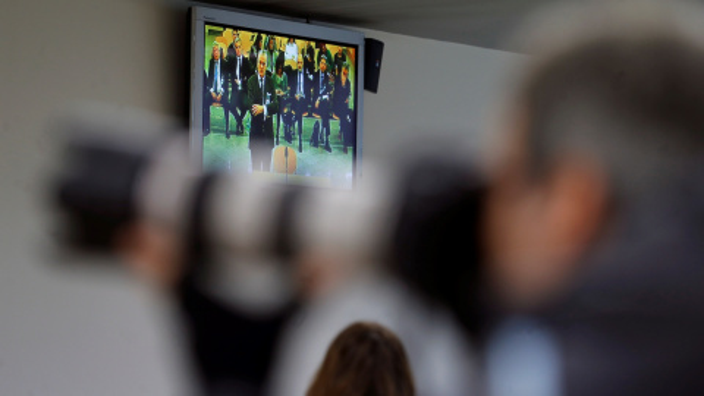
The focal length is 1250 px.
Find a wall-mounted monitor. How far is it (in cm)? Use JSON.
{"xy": [276, 97], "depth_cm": 460.9}
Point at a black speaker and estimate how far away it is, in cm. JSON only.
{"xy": [371, 63], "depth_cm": 497.6}
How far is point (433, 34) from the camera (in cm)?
504.5
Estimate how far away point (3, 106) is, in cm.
435.7
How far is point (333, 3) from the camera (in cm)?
471.9
